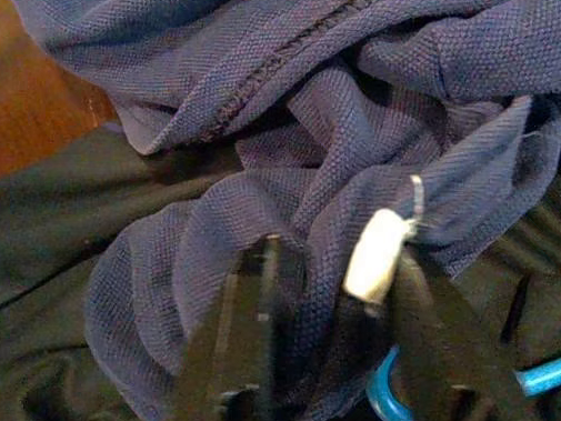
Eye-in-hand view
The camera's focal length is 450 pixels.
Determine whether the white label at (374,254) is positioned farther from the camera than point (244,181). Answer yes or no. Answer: No
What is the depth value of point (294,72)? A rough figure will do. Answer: 4 inches
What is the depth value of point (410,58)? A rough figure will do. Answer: 4 inches
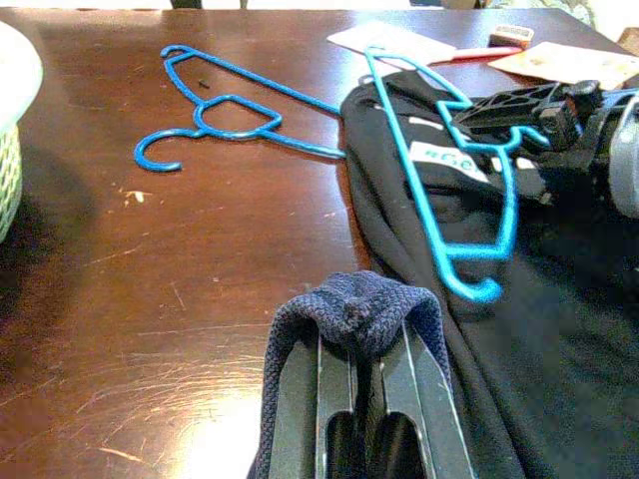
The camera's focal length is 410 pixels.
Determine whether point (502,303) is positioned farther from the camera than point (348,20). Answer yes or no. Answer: No
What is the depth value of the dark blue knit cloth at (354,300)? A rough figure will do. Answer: 3 inches
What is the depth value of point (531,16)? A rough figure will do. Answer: 25 inches
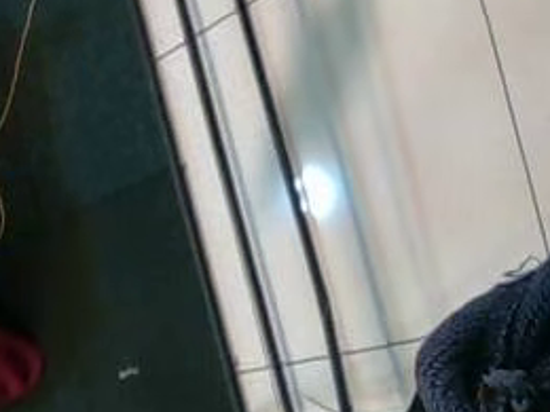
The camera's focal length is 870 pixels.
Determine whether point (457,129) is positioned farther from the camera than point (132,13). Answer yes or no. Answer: No
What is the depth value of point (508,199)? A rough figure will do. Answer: 40 inches
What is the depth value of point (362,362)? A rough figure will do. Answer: 47 inches
